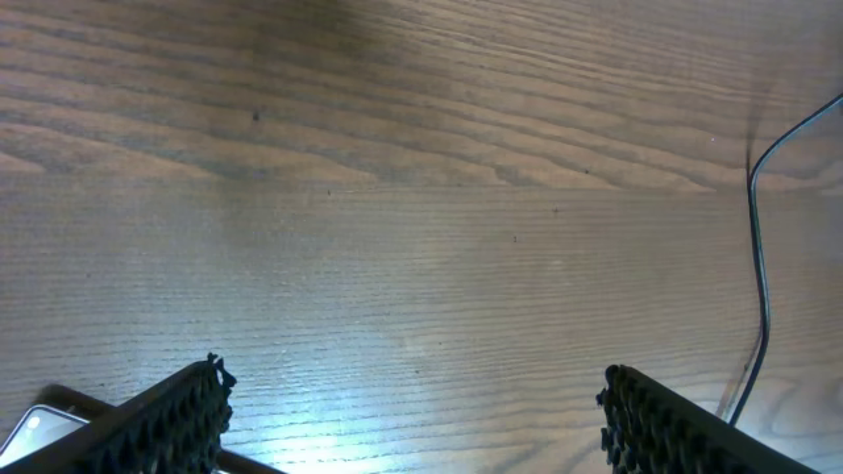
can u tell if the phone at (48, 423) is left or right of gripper Left
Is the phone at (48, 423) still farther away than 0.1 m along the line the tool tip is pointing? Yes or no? No
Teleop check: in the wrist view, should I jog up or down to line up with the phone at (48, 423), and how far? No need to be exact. 0.09 m down
